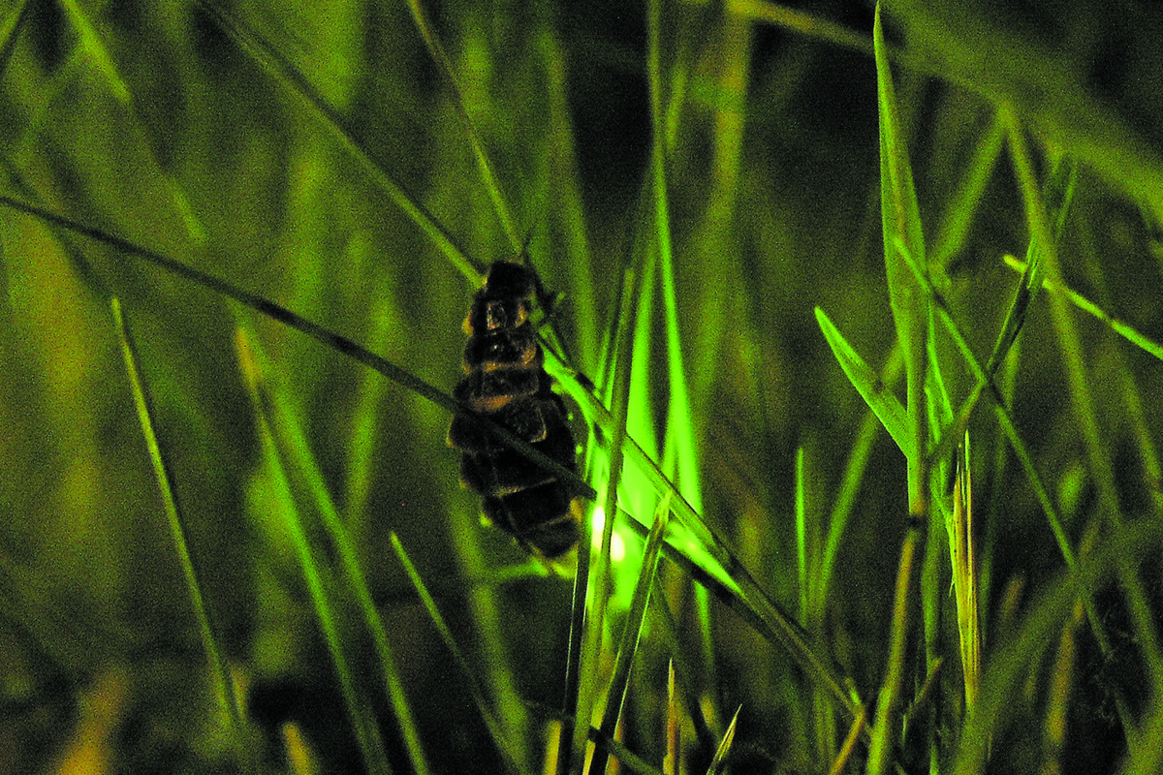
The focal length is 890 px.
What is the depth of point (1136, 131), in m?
0.040
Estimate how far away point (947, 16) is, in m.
0.039
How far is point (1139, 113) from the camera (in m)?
0.040
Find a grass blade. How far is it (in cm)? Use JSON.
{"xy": [179, 537], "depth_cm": 5.8}
